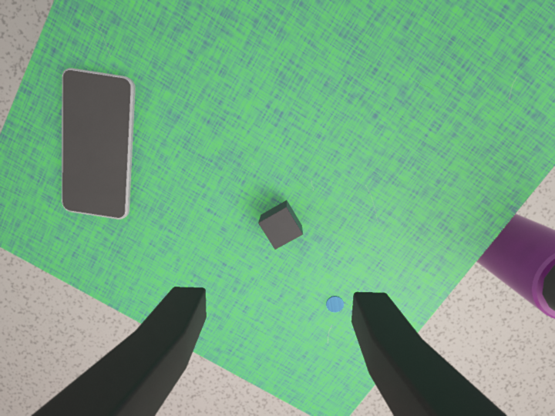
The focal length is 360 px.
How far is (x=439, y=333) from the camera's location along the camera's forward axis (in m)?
1.233

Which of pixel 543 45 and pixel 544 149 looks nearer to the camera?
pixel 543 45

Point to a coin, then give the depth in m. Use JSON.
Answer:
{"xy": [334, 303], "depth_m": 0.423}

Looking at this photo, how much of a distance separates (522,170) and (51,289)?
1393mm

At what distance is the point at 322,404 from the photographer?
46.0 cm

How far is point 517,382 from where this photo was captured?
1269mm

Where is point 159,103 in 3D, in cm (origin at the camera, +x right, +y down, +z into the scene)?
(-12.4, -11.0, 37.6)

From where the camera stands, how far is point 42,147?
39.2cm

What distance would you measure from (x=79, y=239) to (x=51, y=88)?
6.62 inches

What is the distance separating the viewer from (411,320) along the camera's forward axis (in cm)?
42.7

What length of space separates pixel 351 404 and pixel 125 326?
1041mm

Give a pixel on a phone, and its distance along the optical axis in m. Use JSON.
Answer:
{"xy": [96, 142], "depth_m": 0.380}

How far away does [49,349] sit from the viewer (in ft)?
4.271

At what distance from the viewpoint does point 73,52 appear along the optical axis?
367mm

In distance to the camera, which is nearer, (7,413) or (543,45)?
(543,45)

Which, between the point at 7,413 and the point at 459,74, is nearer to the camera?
the point at 459,74

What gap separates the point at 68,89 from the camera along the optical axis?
368 millimetres

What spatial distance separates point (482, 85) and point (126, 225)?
409mm

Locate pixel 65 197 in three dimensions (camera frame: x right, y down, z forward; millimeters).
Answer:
(-234, -12, 396)

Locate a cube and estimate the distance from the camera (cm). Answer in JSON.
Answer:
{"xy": [280, 225], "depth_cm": 36.9}
